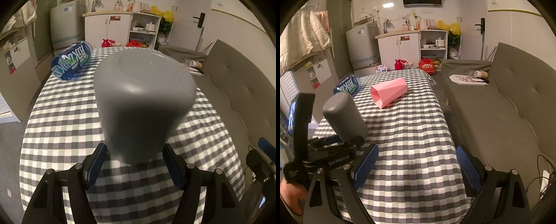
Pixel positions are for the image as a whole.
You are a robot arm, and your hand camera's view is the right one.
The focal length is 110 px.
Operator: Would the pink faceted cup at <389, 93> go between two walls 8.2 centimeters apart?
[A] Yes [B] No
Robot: [A] Yes
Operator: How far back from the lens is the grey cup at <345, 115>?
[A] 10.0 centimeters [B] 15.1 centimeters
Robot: [B] 15.1 centimeters
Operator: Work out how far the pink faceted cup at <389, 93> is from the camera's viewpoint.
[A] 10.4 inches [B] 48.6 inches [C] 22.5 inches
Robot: [A] 10.4 inches
